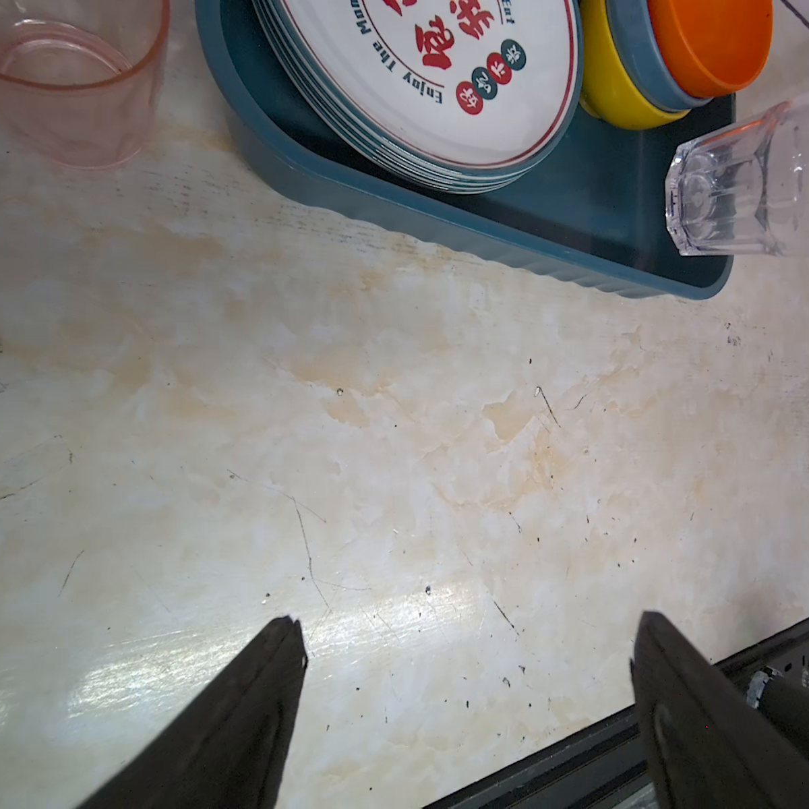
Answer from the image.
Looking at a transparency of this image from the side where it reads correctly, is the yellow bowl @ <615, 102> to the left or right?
right
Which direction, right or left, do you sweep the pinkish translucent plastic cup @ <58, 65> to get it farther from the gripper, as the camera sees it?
left
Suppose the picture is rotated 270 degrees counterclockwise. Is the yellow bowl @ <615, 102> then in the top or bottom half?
bottom
